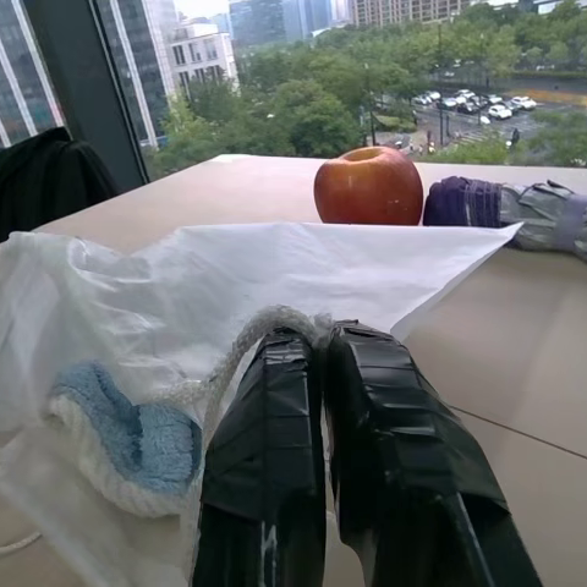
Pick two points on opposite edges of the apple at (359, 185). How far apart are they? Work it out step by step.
Real span ≈ 8.5 cm
Edge pixels: (314, 185), (422, 185)
Span in pixels = 422 − 314 = 108 px
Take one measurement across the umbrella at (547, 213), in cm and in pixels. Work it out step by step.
Real span ≈ 4.8 cm
Edge pixels: (542, 250), (552, 182)
Span in pixels = √((552 − 542)² + (250 − 182)²) = 69 px
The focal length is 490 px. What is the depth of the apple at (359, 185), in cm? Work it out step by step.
Depth = focal length × real span / span in pixels = 490 × 8.5 / 108 = 38.6 cm
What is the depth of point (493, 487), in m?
0.059
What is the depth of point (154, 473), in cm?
19.0
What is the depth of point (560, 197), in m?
0.326
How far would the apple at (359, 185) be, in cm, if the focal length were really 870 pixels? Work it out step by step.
Depth = focal length × real span / span in pixels = 870 × 8.5 / 108 = 68.5 cm
